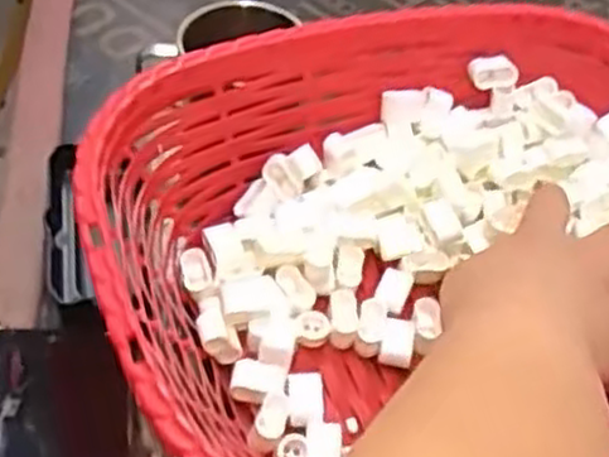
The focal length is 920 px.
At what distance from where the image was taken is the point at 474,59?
0.529m

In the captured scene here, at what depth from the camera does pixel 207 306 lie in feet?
1.465

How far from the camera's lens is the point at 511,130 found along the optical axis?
1.750ft

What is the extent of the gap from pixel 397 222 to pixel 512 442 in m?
0.244

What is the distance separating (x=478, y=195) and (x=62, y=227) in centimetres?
23.1

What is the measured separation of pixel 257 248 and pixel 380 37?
0.452 ft

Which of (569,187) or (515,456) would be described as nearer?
(515,456)

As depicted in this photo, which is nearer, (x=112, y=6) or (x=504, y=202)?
(x=504, y=202)

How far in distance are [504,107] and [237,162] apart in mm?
162

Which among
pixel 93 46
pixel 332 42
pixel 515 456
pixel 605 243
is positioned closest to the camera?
pixel 515 456

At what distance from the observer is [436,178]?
0.519m

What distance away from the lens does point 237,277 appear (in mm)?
473

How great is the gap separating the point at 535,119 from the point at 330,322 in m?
0.179

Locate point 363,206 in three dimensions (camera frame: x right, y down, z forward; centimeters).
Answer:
(3.2, -1.2, 49.7)

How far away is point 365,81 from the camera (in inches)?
20.26

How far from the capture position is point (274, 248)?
18.54 inches

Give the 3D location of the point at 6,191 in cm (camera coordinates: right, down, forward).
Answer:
(-16.4, -2.0, 50.8)

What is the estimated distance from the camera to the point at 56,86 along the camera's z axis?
0.583 m

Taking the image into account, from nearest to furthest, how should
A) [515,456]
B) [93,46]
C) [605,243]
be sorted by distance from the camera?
[515,456]
[605,243]
[93,46]

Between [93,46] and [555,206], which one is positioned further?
[93,46]

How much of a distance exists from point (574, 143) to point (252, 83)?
0.188 metres

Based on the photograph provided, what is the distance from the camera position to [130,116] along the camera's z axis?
44.2 cm

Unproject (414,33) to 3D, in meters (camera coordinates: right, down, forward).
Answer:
(0.062, -0.110, 0.519)
